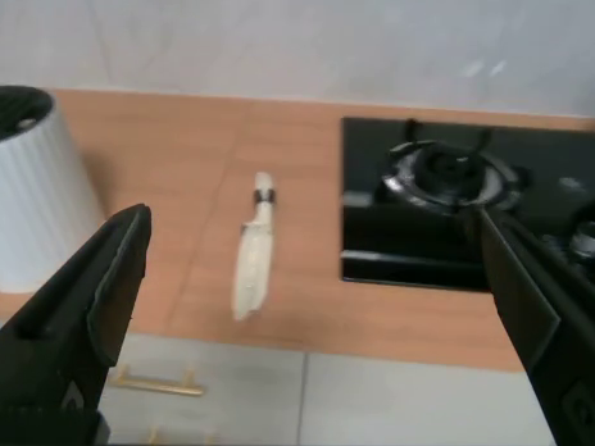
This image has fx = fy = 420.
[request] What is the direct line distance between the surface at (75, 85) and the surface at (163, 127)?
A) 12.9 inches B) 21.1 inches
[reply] A)
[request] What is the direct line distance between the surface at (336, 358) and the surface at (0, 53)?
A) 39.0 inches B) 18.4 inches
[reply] A)
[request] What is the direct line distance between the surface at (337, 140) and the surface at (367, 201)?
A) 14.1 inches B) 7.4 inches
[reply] B)
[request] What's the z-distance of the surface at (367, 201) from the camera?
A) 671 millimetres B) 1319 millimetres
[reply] A)
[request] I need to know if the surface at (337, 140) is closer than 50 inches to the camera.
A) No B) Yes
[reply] B)
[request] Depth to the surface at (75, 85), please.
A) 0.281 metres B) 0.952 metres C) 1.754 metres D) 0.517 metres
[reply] B)
